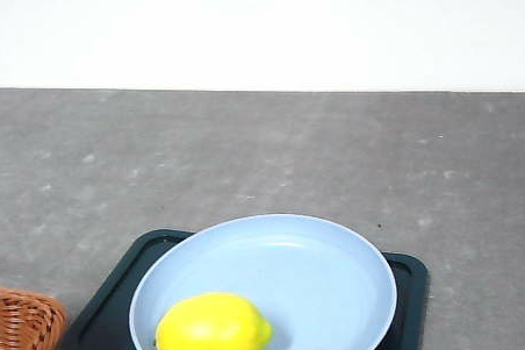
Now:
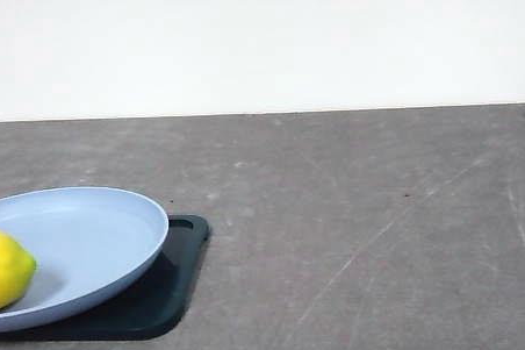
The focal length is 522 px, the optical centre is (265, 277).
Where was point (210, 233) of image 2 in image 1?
[429, 281]
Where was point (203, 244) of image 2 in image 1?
[423, 298]
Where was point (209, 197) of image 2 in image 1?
[421, 223]
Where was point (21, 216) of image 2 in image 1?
[238, 244]
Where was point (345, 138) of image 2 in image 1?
out of view
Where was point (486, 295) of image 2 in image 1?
out of view
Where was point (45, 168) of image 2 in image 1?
[243, 163]
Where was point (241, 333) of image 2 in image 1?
out of view
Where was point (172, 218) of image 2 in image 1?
[388, 260]
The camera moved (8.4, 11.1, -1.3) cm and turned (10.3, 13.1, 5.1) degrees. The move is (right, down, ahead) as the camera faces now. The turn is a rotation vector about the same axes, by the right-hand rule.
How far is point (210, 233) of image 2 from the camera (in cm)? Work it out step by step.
Match in image 1: (429, 281)
Lens distortion: small
With the camera's turn undone = (429, 281) rotated by (-10.3, -13.1, -5.1) degrees = (310, 365)
Disparity in y = 365 − 233 = 132 px
Pixels from centre = 365 − 277 = 88 px
Depth = (focal length × move down − pixels from centre × move ahead) / disparity = (522 × 11.1 − 88 × (-1.3)) / 132 = (5794.2 − (-114.4)) / 132 = 5908.6 / 132 = 44.8 cm
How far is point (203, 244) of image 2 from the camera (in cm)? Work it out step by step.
Match in image 1: (423, 298)
Lens distortion: small
With the camera's turn undone = (423, 298) rotated by (-10.3, -13.1, -5.1) degrees = (306, 382)
Disparity in y = 382 − 244 = 138 px
Pixels from centre = 382 − 277 = 105 px
Depth = (focal length × move down − pixels from centre × move ahead) / disparity = (522 × 11.1 − 105 × (-1.3)) / 138 = (5794.2 − (-136.5)) / 138 = 5930.7 / 138 = 43.0 cm
